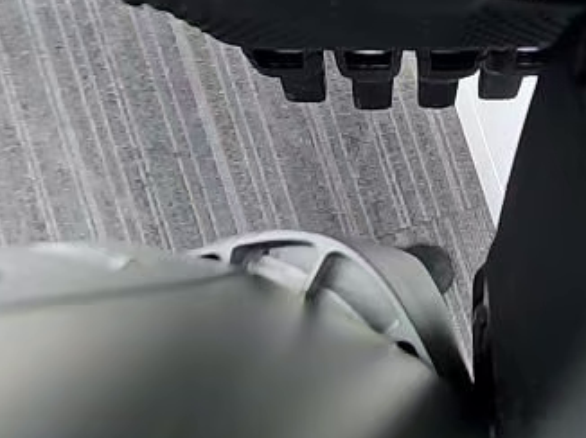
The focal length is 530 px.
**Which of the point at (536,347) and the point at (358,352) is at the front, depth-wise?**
the point at (536,347)

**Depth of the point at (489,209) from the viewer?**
574 mm

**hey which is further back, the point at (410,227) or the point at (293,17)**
the point at (410,227)

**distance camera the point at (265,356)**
83 mm

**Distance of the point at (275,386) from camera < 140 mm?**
yes

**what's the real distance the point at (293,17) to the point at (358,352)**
54 mm

